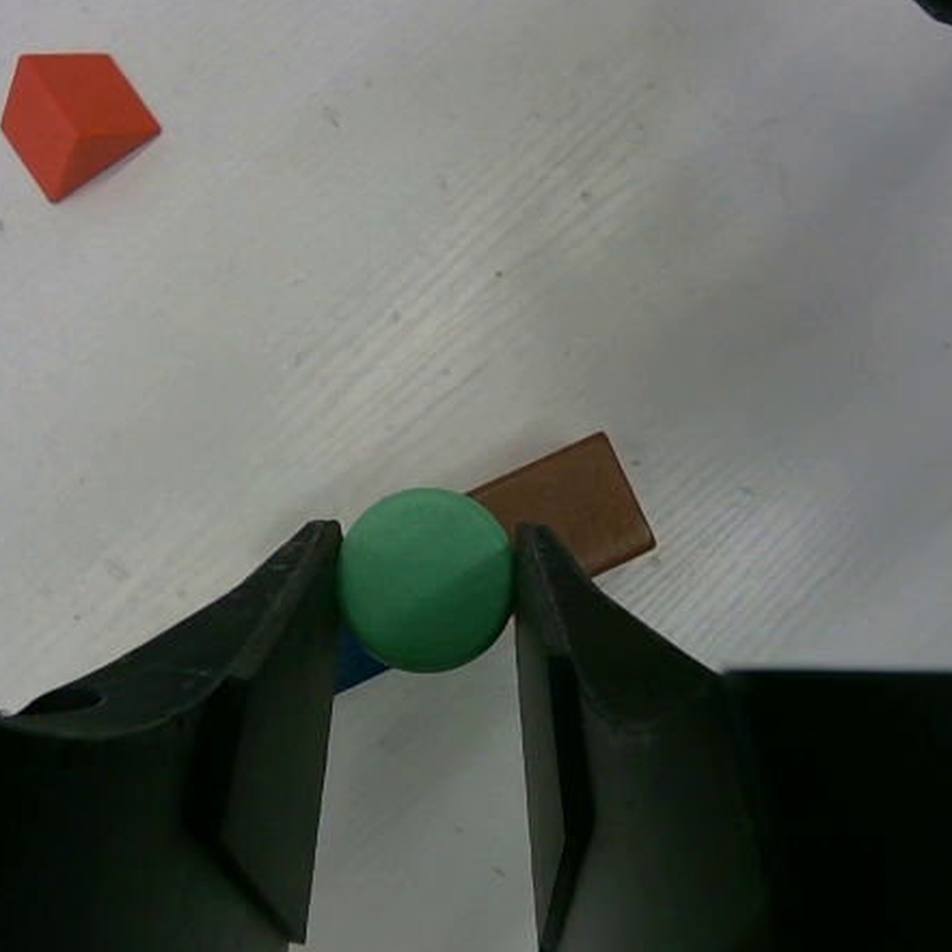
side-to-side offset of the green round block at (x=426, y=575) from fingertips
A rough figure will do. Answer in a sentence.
To be in line with the green round block at (x=426, y=575), the fingertips should slide 2mm to the right.

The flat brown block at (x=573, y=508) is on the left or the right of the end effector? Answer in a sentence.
To bring the tool in line with the flat brown block at (x=573, y=508), nudge it right.

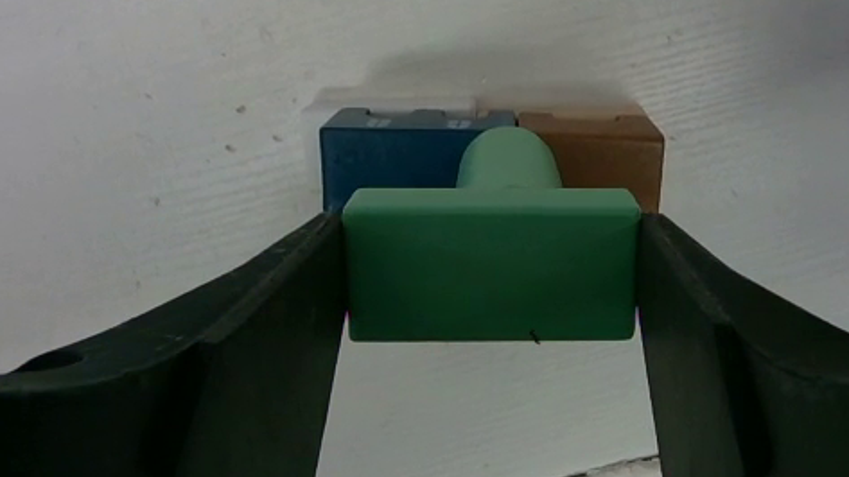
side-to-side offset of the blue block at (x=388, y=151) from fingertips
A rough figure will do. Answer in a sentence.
To be in line with the blue block at (x=388, y=151), the fingertips should slide 33mm to the left.

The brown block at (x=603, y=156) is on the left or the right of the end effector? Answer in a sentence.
To bring the tool in line with the brown block at (x=603, y=156), nudge it right.

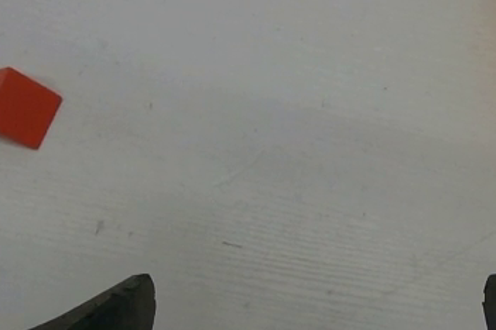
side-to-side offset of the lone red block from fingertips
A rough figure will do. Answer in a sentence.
To be in line with the lone red block, the fingertips should slide 142mm to the left.

